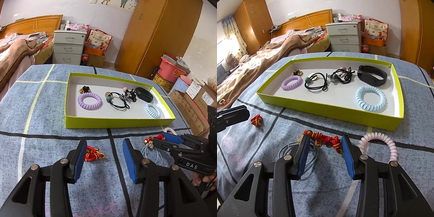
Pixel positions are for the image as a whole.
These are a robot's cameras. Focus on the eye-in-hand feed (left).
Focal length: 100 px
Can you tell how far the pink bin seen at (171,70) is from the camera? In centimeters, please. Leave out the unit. 87.7
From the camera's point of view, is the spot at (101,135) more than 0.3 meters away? No.
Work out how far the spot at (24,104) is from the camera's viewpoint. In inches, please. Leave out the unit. 6.5
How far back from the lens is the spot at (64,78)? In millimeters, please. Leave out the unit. 273
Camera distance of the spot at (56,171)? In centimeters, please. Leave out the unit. 5.7
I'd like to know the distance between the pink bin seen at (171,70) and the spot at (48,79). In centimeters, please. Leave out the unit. 108.5
